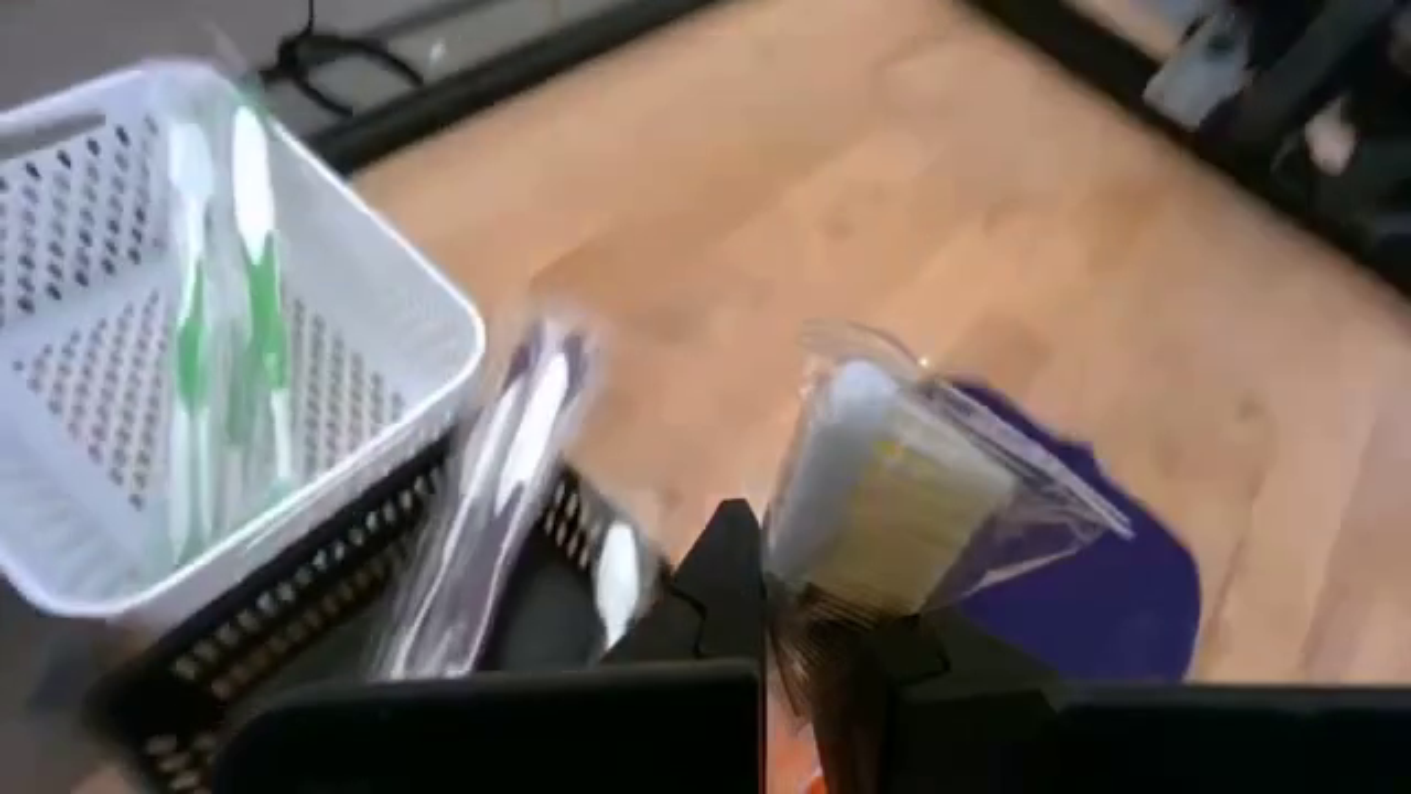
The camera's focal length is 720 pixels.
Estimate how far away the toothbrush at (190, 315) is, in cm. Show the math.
Real size ≈ 16.0 cm
Edges: (190, 124), (190, 550)
Apparent size = 550 − 124 = 426 px
Distance from the camera = focal length × real size / apparent size = 720 × 16.0 / 426 = 27.0 cm
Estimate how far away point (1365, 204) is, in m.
0.54
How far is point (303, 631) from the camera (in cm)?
26.1
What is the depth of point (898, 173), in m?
0.48
